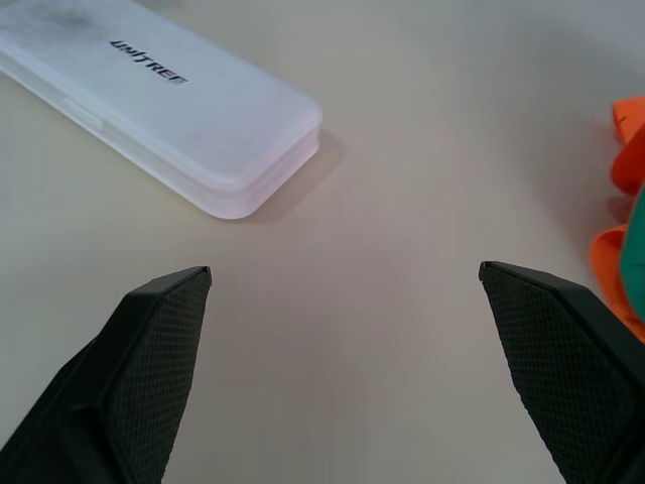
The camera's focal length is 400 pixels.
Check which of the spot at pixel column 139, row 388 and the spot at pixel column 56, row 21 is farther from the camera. spot at pixel column 56, row 21
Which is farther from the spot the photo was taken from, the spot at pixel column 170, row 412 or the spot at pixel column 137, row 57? spot at pixel column 137, row 57
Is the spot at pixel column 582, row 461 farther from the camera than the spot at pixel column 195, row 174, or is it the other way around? spot at pixel column 195, row 174
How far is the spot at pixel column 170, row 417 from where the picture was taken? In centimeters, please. 7.4
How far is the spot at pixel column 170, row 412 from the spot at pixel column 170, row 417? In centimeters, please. 0.1
